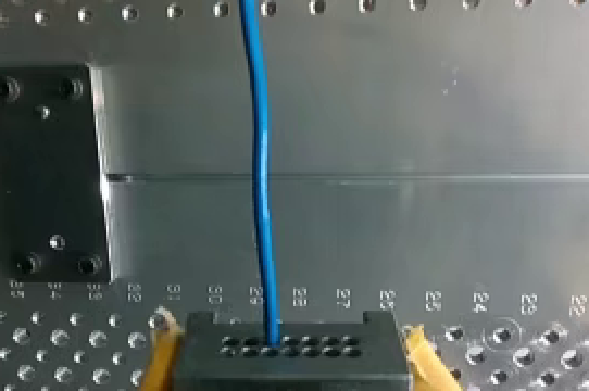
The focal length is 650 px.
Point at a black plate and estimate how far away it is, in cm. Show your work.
Position in the image: (48, 172)
Endpoints: (35, 66), (54, 280)
Span in pixels = sqrt((54 - 35)^2 + (280 - 66)^2) = 215 px
Physical span ≈ 9.8 cm
Depth = focal length * physical span / span in pixels = 650 * 9.8 / 215 = 29.6 cm
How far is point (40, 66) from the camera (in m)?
0.29
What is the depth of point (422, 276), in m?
0.29
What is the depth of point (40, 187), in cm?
30.3
